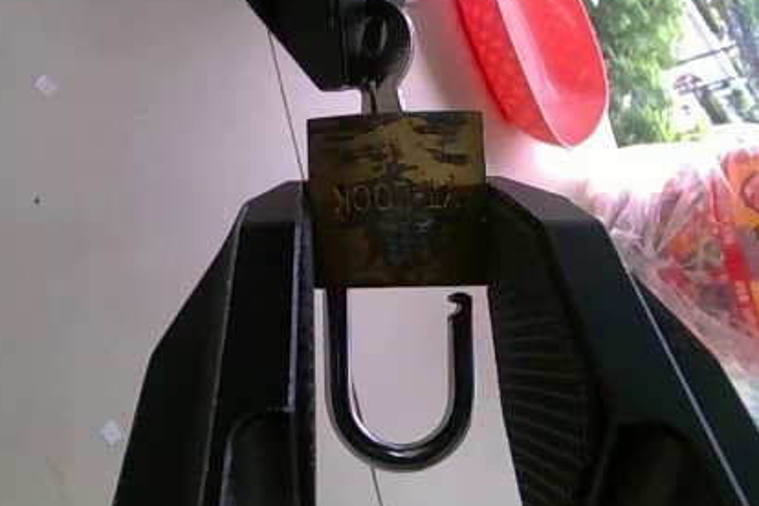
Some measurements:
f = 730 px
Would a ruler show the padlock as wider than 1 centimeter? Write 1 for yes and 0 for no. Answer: 1
